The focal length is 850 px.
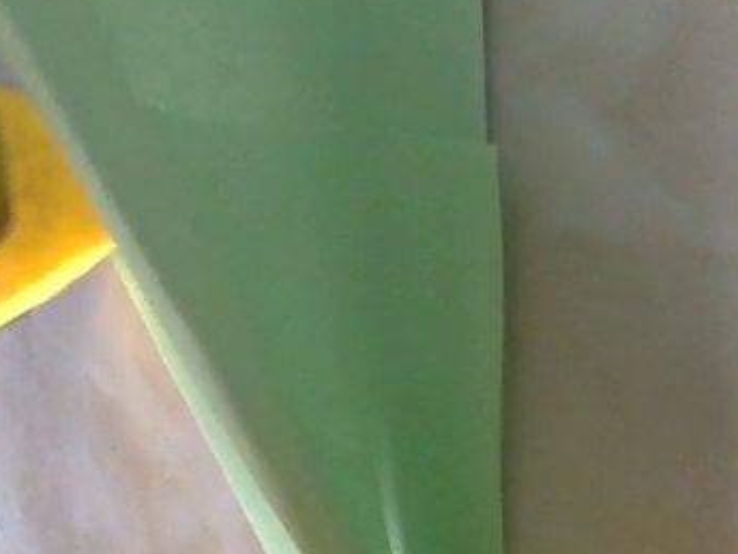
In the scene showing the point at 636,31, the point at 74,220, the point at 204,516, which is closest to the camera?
the point at 636,31

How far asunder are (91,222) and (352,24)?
0.169 feet

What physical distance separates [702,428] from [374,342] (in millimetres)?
33

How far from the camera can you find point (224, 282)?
3.71 inches

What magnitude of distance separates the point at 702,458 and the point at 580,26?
0.117 feet

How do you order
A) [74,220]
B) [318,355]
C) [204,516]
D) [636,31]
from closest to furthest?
[636,31]
[318,355]
[74,220]
[204,516]

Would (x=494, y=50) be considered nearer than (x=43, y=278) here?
Yes

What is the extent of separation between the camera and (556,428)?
0.076 meters

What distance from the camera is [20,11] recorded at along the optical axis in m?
0.097

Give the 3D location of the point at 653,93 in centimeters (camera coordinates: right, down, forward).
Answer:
(2.2, -1.4, 6.4)

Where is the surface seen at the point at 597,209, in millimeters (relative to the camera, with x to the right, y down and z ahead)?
(19, -6, 69)

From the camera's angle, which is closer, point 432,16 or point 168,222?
point 432,16

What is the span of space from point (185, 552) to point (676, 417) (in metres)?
0.099

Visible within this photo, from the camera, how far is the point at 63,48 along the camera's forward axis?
3.80 inches

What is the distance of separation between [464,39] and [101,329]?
0.317ft

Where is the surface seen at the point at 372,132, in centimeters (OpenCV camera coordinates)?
(0.0, -1.3, 7.9)

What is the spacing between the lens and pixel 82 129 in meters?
0.100

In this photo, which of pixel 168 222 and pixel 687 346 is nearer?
pixel 687 346

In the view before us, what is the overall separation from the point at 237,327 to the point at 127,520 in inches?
3.06

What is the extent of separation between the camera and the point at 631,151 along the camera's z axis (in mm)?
66

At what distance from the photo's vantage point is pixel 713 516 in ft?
0.215

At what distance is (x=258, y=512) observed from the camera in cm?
11.9

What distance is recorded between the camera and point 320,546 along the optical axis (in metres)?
0.095
